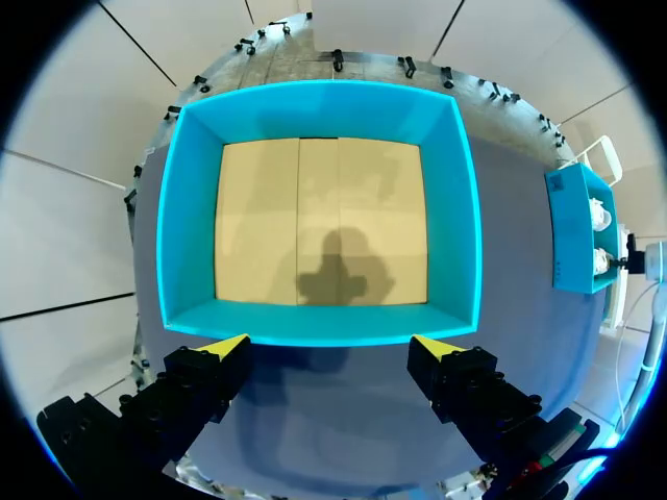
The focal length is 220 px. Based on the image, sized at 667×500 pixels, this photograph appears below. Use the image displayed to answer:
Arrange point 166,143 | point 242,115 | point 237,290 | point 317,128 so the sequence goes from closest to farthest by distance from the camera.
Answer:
1. point 242,115
2. point 317,128
3. point 237,290
4. point 166,143

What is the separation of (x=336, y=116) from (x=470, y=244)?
0.824ft

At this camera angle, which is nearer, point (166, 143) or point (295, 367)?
point (295, 367)

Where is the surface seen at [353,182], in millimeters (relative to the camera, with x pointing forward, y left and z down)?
(339, -35, -116)

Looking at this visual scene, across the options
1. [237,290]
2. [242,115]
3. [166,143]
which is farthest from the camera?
[166,143]

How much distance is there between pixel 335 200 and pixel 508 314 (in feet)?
1.394

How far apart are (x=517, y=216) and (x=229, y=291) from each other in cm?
58.8

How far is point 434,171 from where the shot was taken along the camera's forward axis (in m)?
0.299

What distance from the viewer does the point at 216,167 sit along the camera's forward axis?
1.065 feet

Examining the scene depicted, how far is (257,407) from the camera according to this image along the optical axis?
34.2cm

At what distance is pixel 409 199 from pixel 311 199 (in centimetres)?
16.0

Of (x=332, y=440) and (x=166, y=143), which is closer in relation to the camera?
(x=332, y=440)

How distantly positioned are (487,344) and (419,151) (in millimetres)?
404

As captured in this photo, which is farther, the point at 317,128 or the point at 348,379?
the point at 348,379

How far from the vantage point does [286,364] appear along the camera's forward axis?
1.122 ft

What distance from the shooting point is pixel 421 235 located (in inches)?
13.38

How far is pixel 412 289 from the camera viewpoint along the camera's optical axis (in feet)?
1.114

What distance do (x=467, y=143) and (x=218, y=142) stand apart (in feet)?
1.268

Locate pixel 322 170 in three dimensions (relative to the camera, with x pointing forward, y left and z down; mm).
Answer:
(339, 15, -137)

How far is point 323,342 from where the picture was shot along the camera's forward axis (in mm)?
204

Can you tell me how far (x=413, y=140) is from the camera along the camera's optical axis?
325 millimetres

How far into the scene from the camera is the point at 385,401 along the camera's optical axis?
343 mm

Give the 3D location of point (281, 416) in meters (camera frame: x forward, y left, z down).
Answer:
(0.342, 0.098, 0.318)
